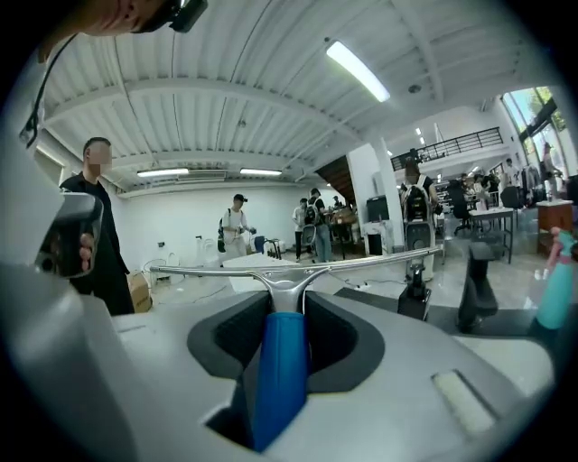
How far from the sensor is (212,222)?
4087 millimetres

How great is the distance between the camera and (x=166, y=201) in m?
3.423

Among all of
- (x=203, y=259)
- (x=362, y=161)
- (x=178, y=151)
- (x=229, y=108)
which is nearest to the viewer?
(x=229, y=108)

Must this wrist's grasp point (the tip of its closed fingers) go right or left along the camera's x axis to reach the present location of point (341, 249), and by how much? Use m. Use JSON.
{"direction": "right", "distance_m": 1.296}

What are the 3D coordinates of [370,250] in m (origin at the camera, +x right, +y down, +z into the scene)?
(1.625, 0.439, 2.482)

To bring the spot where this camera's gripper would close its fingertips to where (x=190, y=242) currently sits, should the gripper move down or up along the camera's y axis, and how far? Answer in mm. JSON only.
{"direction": "down", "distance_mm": 383}

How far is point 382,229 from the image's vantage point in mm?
2218

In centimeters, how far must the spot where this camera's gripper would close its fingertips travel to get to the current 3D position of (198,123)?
288.4

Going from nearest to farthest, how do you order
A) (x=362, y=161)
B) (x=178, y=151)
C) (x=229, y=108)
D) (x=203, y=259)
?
(x=229, y=108) < (x=178, y=151) < (x=362, y=161) < (x=203, y=259)

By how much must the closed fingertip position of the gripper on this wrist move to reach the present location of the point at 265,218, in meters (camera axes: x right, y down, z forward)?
(-0.876, -0.403, 4.718)

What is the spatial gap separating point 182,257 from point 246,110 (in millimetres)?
4328

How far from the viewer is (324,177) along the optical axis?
4580 millimetres

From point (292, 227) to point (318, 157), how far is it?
106.55 inches

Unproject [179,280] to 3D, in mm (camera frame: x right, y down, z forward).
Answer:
(-3227, 1513, 3201)

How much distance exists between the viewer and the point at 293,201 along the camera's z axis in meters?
5.335

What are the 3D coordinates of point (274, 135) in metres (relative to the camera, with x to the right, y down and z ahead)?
(-0.336, -2.003, 2.597)

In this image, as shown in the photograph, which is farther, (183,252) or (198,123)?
(183,252)

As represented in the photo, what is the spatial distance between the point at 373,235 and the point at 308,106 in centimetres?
261.0

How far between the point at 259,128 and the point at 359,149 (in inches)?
112.67

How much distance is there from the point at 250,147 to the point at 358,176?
2835 millimetres

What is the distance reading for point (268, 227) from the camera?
4870 millimetres

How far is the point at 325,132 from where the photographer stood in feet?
7.852

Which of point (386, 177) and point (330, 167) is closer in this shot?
point (386, 177)

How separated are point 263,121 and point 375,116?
2.262 m

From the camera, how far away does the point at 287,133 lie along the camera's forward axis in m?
2.598

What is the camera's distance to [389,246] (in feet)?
7.457

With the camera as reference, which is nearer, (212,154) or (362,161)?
(212,154)
